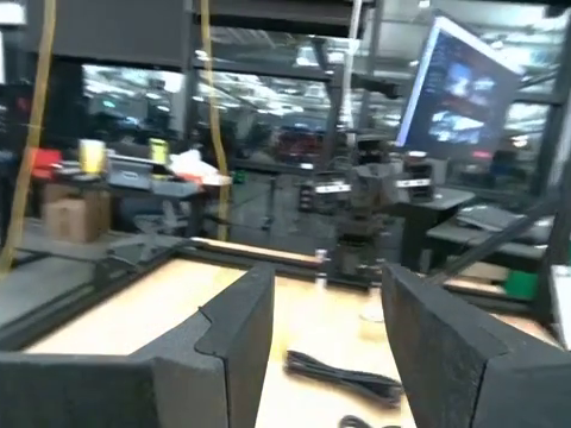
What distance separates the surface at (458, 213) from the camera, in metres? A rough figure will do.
1.28 metres.

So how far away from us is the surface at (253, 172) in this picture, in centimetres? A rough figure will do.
362 centimetres.

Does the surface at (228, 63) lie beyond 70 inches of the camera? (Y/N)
Y.

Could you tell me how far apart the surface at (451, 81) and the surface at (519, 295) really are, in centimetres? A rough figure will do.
65 centimetres.

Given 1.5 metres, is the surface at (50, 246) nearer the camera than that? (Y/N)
N.

